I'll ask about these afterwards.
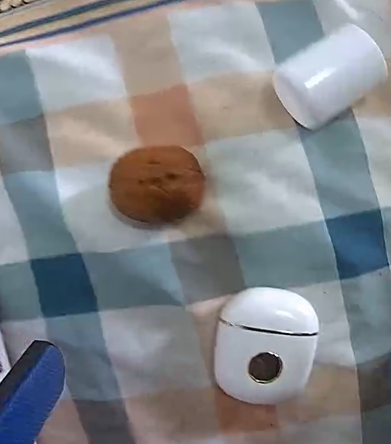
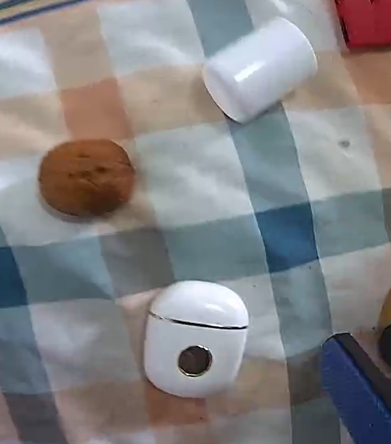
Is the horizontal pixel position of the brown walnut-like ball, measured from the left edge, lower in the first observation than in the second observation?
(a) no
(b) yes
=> a
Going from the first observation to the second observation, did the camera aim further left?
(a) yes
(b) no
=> b
